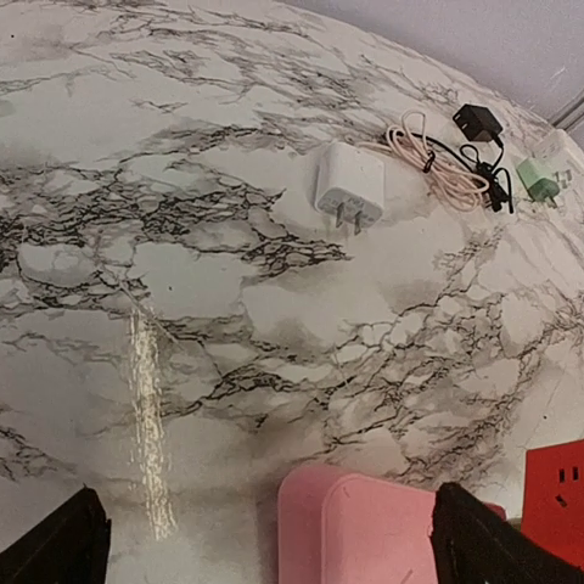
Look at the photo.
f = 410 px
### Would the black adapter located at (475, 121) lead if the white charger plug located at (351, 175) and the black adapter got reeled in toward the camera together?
no

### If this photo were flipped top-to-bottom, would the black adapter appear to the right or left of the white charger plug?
right

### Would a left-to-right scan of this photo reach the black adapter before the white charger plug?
no

